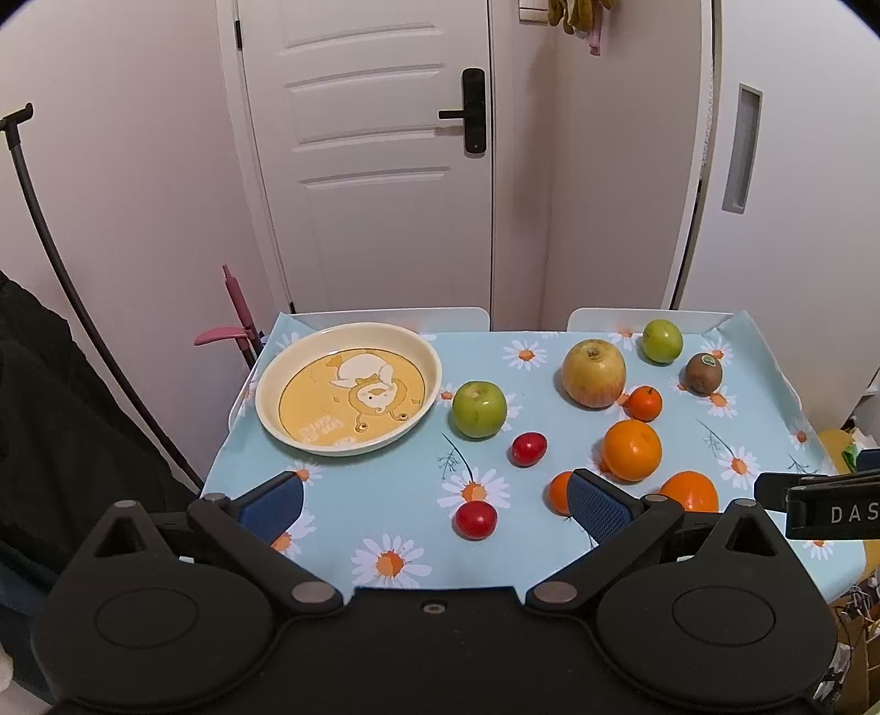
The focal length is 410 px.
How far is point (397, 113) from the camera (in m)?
1.052
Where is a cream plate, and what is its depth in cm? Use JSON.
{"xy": [350, 388], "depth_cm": 45.6}
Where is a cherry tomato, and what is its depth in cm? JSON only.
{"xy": [527, 450], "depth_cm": 36.1}
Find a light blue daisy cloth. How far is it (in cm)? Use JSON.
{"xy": [374, 522], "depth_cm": 33.6}
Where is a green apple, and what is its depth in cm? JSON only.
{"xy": [478, 403], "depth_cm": 37.7}
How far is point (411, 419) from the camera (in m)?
0.376
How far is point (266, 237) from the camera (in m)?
1.319
